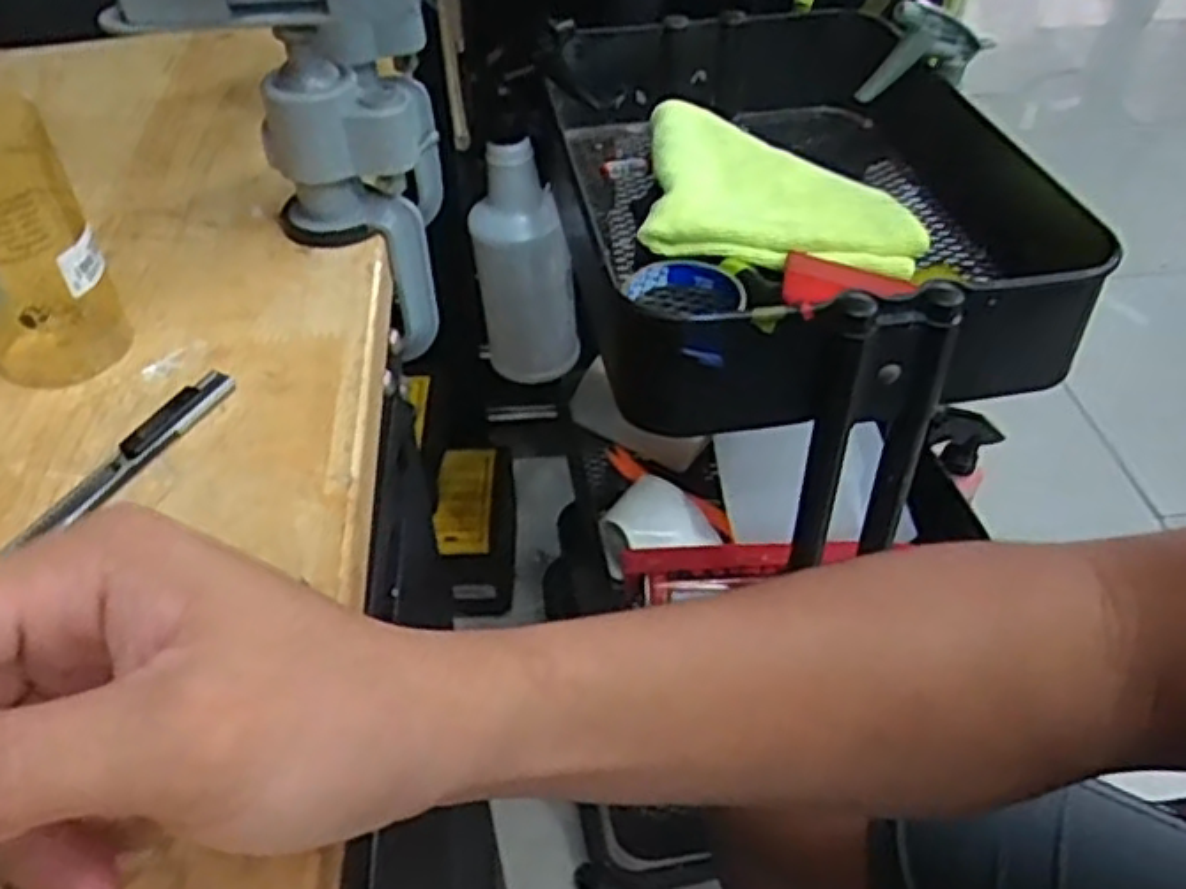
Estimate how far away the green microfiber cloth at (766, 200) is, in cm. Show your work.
Opposite edges: (647, 211), (930, 243)
Physical span: about 21.4 cm
Span in the image = sqrt((930 - 647)^2 + (243 - 211)^2) = 285 px
Focal length: about 990 px
Depth = focal length * physical span / span in the image = 990 * 21.4 / 285 = 74.3 cm
